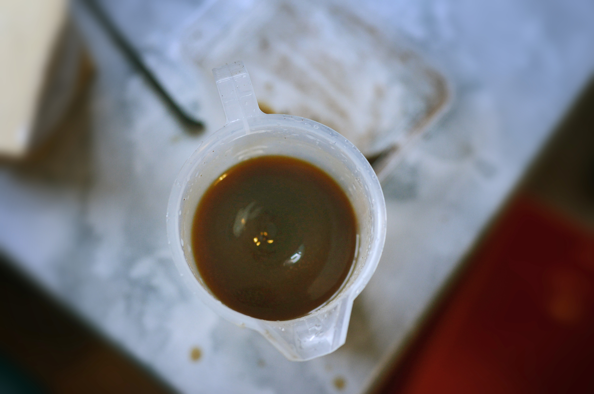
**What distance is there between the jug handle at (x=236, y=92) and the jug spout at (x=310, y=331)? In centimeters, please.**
About 12.5 centimetres.

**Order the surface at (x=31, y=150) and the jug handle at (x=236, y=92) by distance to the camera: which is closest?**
The jug handle at (x=236, y=92).

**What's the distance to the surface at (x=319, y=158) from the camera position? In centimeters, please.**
About 28.6 centimetres.

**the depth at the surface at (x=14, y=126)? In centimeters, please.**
About 34.1 centimetres.

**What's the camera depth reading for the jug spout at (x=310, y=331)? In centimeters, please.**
About 25.5 centimetres.

